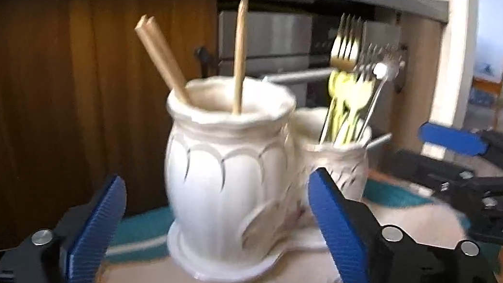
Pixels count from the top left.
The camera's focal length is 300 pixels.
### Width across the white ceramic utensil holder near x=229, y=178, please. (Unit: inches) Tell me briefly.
roughly 3.5 inches

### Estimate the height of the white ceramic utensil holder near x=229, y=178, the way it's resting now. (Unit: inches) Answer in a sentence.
It's 5.9 inches tall.

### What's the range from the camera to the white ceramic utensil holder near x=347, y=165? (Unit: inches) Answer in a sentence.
The white ceramic utensil holder near x=347, y=165 sits about 8.2 inches away.

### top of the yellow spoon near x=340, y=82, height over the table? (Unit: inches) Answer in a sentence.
Its top is 5.9 inches up.

